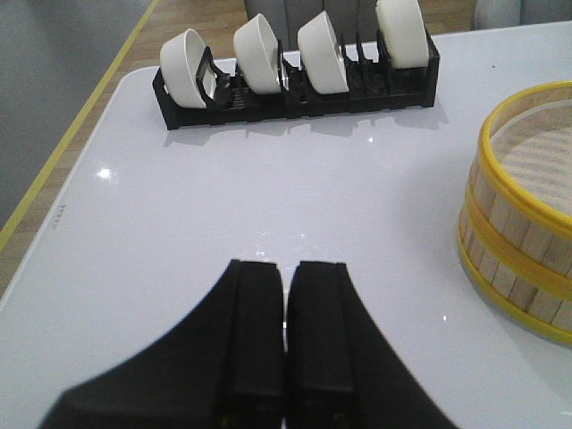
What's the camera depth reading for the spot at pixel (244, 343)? 3.3 in
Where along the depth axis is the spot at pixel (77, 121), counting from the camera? 88.9 in
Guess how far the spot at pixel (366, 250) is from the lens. 18.3 in
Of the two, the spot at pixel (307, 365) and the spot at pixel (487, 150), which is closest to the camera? The spot at pixel (307, 365)
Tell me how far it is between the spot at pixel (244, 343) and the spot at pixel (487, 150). 13.2 in
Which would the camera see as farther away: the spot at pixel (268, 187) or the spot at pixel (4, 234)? The spot at pixel (4, 234)
